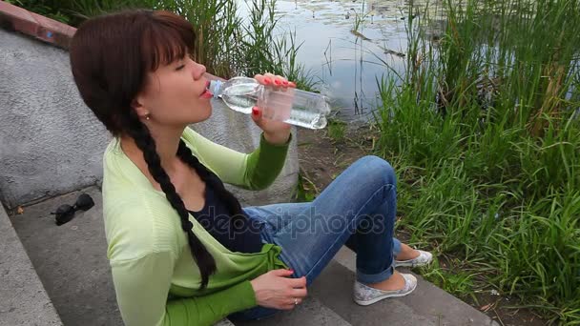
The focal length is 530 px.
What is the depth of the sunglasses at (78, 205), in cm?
231.6
